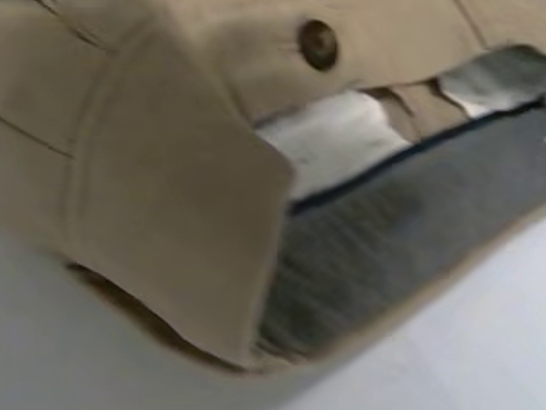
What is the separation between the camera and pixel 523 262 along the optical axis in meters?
0.264

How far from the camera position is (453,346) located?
22.2 cm

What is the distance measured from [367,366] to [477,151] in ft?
0.399

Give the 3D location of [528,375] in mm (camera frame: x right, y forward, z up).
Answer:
(84, 232, -56)

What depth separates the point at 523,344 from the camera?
0.239 metres

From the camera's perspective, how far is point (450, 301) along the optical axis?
0.763 ft

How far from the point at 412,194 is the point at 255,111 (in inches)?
2.57

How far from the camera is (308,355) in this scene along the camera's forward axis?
193 millimetres

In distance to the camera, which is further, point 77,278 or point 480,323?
point 480,323

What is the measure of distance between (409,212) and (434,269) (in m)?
0.022

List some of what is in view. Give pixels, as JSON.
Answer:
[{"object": "dark button", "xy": [317, 40]}]

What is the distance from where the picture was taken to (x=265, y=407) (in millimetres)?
179

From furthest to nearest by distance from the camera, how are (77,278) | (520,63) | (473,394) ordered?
(520,63) > (473,394) > (77,278)

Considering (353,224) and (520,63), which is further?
(520,63)

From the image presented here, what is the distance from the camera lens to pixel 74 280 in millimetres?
173

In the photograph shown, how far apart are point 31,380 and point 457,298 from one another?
0.457ft

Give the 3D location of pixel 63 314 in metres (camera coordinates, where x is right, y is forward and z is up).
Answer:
(-0.050, 0.168, -0.026)

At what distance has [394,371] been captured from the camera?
0.205 m
